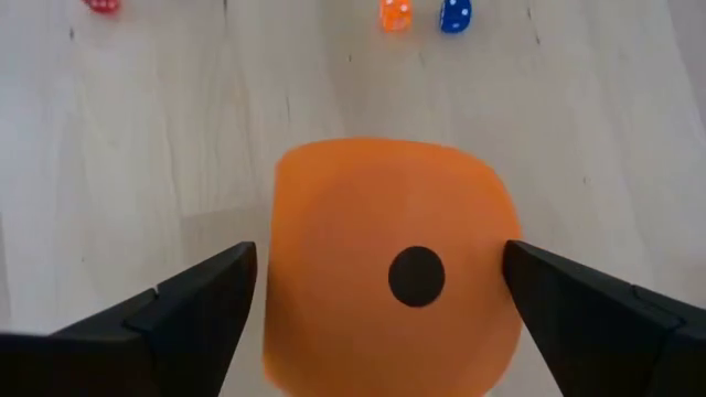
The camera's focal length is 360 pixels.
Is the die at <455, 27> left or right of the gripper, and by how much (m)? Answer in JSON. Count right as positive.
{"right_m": 0.042}
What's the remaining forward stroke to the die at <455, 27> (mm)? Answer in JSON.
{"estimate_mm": 106}
